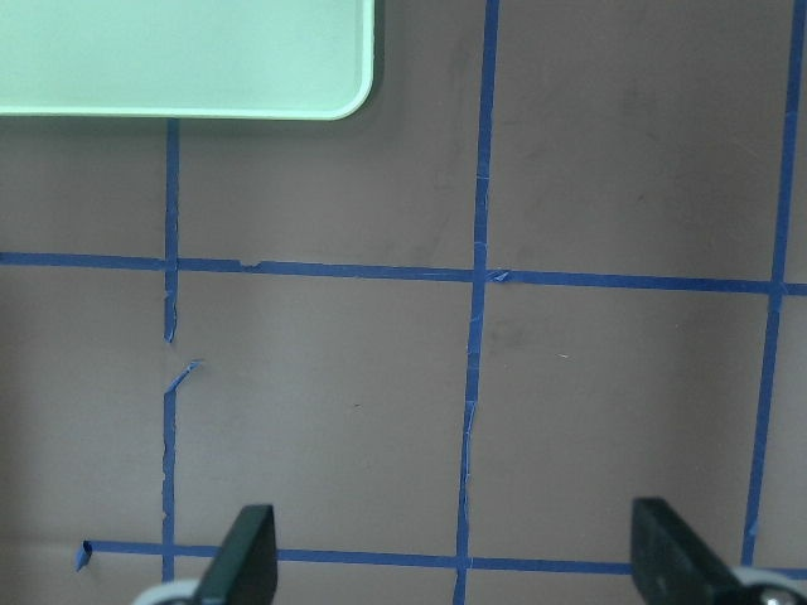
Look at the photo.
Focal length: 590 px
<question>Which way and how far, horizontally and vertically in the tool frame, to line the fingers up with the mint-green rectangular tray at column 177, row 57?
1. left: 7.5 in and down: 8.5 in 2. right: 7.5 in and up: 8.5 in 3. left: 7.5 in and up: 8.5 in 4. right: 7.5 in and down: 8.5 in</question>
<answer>3</answer>
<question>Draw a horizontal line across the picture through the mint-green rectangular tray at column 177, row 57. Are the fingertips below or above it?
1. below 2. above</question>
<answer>1</answer>
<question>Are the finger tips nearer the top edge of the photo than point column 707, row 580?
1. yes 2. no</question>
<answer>1</answer>
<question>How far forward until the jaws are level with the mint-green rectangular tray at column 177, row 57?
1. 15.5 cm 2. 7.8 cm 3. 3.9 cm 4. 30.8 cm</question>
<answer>4</answer>
